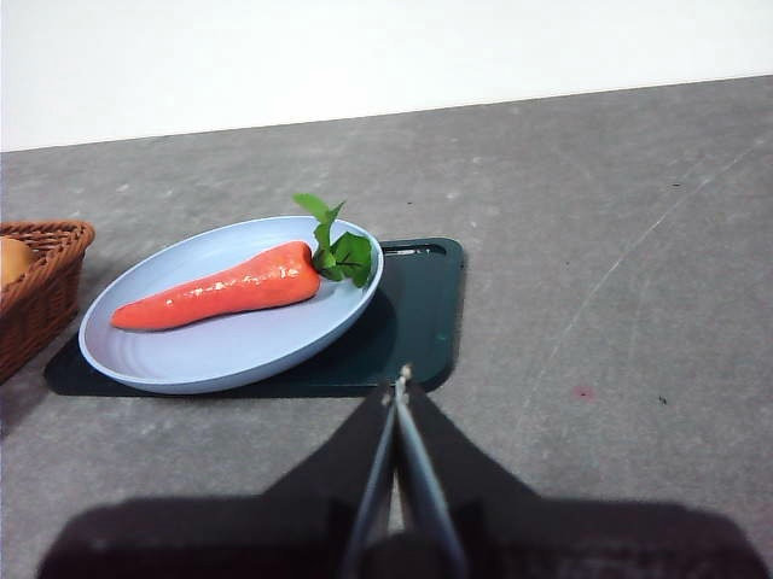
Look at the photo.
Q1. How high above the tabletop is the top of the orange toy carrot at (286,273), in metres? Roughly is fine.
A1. 0.04 meters

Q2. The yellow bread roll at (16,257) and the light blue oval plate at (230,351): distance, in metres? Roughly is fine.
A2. 0.17 meters

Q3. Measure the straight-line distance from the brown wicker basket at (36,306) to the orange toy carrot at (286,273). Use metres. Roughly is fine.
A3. 0.17 meters

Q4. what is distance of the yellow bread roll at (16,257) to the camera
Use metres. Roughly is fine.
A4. 0.38 meters

